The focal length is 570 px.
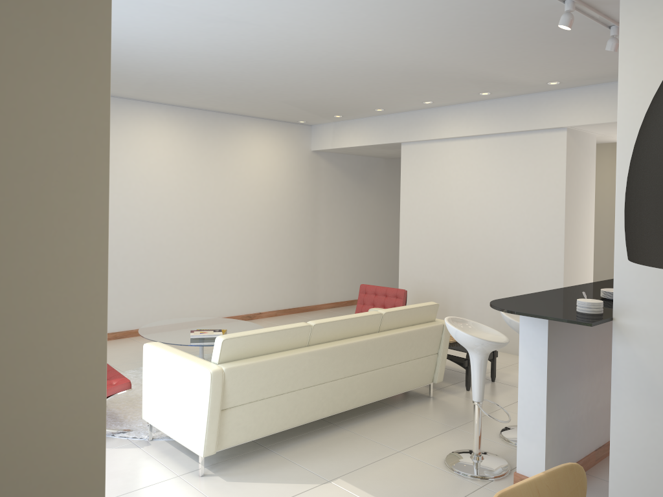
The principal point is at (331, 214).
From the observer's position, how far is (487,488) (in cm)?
368

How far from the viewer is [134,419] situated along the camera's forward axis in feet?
15.5

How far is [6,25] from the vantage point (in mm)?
1439

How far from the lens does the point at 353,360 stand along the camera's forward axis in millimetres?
4529

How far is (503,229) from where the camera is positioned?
285 inches

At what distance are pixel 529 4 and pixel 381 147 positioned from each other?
5199 mm

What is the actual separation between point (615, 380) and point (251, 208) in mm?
6594

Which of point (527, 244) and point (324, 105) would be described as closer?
point (527, 244)

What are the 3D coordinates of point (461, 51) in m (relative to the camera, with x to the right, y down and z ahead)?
(1.15, -1.45, 5.10)

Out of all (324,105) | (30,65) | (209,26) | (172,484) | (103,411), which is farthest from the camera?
(324,105)

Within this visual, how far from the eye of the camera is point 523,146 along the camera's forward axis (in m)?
7.03

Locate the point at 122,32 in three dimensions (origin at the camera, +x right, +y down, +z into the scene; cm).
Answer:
(-172, -150, 472)

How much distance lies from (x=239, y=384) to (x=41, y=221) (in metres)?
2.55

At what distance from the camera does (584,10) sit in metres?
3.99

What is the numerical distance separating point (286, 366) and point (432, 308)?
1.75 metres

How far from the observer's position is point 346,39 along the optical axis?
4787 millimetres

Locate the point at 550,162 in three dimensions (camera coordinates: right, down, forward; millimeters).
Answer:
(2586, -615, 6783)

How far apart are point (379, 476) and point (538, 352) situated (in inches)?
52.5

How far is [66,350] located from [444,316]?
680cm

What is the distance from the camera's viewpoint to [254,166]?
9.01m

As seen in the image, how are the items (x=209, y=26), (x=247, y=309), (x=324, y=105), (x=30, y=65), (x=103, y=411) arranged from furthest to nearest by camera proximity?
1. (x=247, y=309)
2. (x=324, y=105)
3. (x=209, y=26)
4. (x=103, y=411)
5. (x=30, y=65)

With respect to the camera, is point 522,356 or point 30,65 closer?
point 30,65

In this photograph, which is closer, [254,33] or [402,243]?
[254,33]
